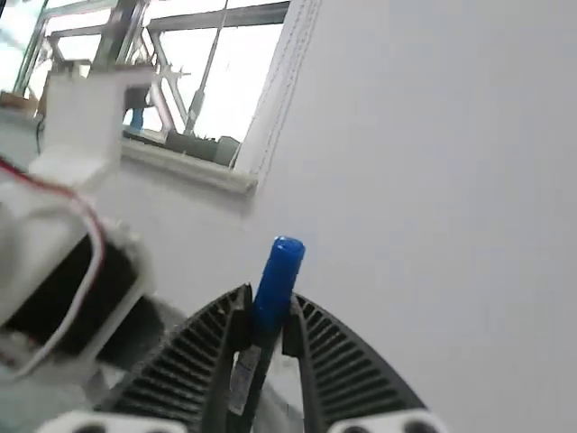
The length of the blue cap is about 28 mm.
